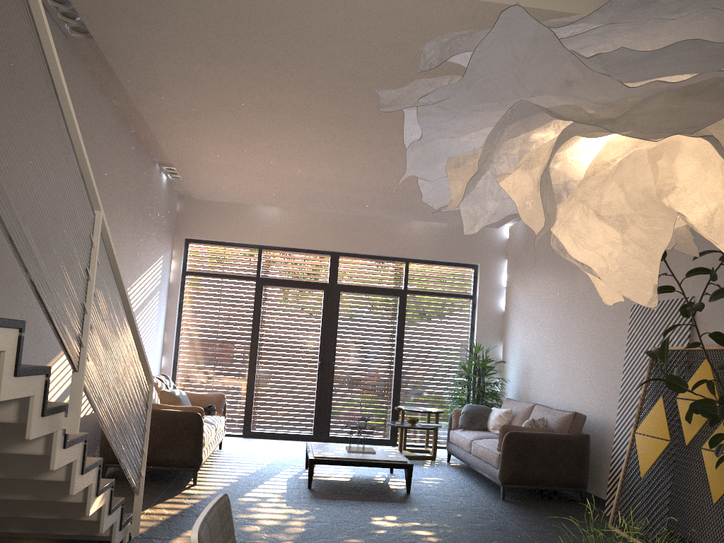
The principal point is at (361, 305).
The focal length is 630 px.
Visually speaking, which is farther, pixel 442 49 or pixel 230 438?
pixel 230 438

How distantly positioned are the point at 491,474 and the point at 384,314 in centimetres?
377

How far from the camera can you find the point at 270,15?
13.0ft

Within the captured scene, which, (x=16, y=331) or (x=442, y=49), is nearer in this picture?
(x=442, y=49)

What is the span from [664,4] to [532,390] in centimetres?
796

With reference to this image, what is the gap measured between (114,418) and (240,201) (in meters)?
6.07

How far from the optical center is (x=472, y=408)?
26.7ft

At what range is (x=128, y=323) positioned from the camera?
3.48 meters

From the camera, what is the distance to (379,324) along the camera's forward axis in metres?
9.76

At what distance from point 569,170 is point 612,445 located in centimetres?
555

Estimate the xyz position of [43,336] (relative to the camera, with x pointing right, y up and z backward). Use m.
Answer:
(-2.40, -0.23, -4.72)

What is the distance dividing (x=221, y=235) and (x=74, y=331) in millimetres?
6947

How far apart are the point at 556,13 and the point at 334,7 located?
1329 millimetres

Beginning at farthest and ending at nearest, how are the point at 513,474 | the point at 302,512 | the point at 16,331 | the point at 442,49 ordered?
1. the point at 513,474
2. the point at 302,512
3. the point at 16,331
4. the point at 442,49

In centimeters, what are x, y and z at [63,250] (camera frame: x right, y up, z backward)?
(-116, 21, -243)

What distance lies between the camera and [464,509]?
573 cm

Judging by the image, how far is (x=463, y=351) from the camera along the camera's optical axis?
9893mm

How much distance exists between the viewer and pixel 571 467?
6.30m

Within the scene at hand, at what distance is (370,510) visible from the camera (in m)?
5.42

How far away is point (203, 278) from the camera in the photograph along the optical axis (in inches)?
374

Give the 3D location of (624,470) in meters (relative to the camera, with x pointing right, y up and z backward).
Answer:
(2.29, -1.44, -5.46)

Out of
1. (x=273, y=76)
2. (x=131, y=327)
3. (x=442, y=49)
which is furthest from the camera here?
(x=273, y=76)

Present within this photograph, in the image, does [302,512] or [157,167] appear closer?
[302,512]
